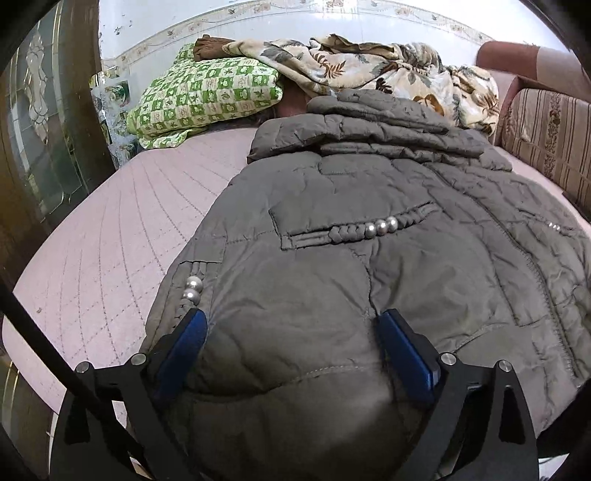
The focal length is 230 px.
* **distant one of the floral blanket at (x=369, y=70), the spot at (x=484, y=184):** the floral blanket at (x=369, y=70)
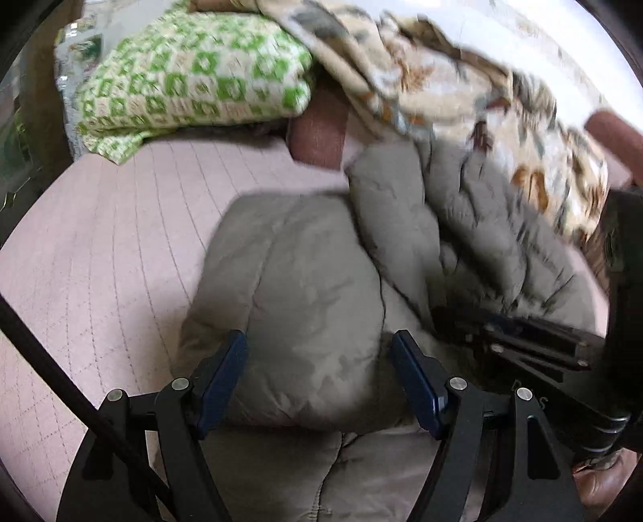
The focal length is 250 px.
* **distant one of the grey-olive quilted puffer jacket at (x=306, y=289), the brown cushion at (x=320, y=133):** the brown cushion
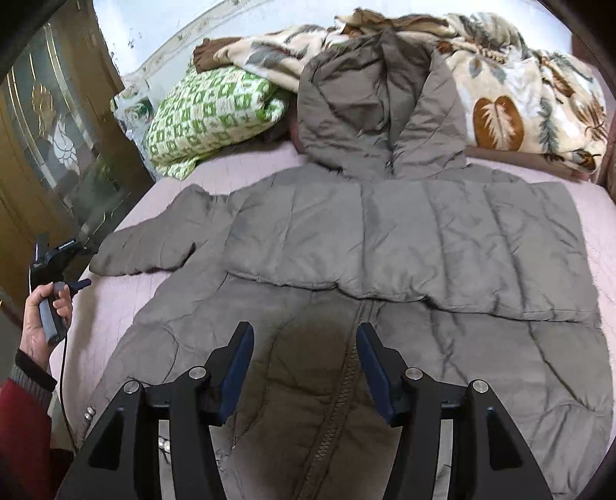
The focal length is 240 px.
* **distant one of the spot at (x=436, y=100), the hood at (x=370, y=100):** the hood at (x=370, y=100)
